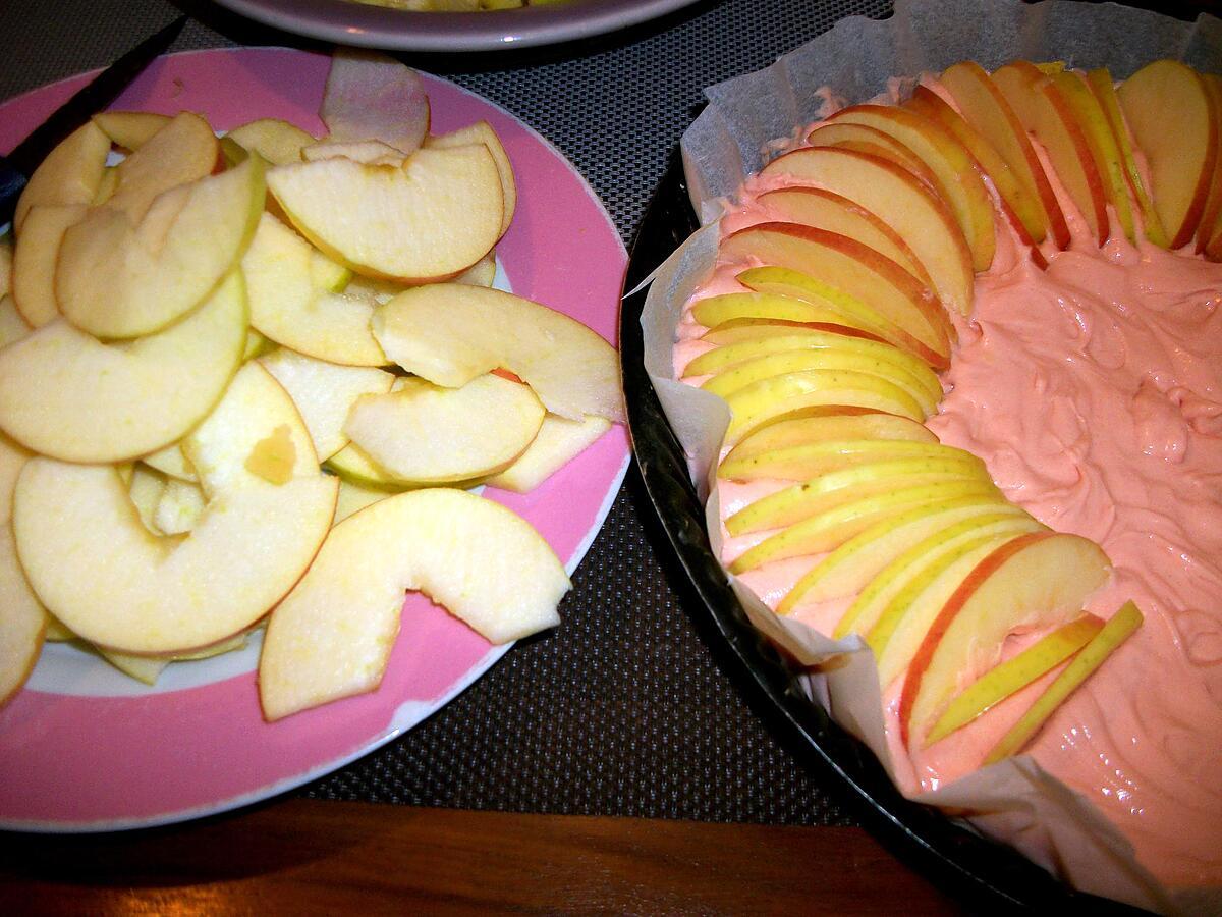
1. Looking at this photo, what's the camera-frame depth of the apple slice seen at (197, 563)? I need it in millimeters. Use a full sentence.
In camera coordinates, the apple slice seen at (197, 563) has a depth of 255 mm.
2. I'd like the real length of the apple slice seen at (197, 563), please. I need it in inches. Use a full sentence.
Measured along its longest side, the apple slice seen at (197, 563) is about 2.7 in.
